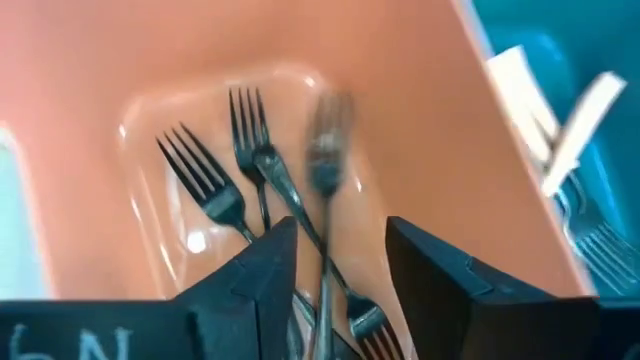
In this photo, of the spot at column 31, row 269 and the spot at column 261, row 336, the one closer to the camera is the spot at column 261, row 336.
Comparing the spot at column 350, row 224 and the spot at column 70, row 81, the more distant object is the spot at column 350, row 224.
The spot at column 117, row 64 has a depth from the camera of 17.7 cm.
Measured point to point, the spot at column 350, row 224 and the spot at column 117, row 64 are 16.8 cm apart.
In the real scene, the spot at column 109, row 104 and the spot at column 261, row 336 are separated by 18.7 cm, point to point.
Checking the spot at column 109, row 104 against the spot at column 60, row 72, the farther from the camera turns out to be the spot at column 109, row 104.
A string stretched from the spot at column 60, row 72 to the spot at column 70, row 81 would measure 0.7 cm.
